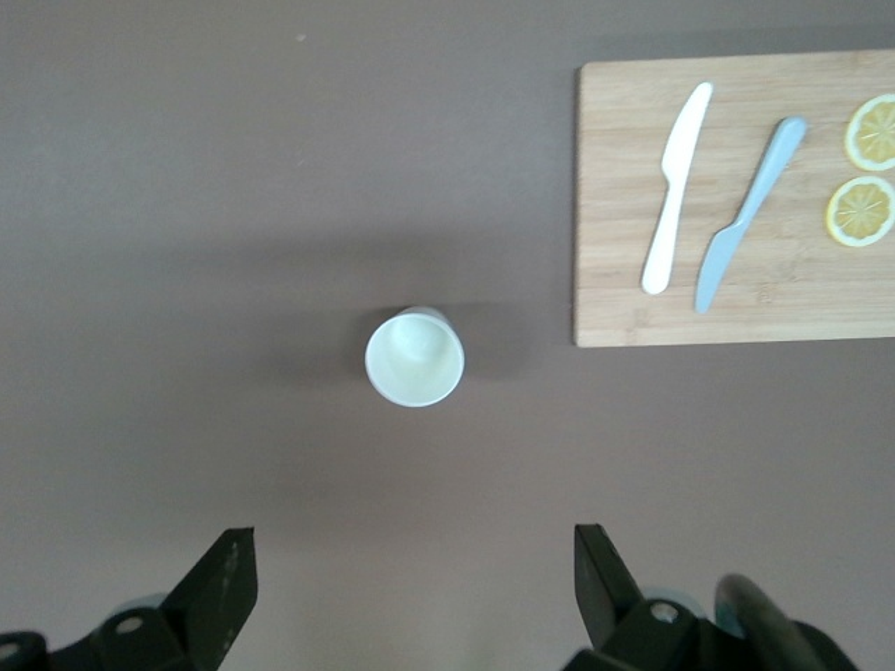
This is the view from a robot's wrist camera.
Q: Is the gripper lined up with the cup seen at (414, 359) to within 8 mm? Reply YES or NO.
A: NO.
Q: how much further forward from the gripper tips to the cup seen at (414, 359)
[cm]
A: About 30.9 cm.
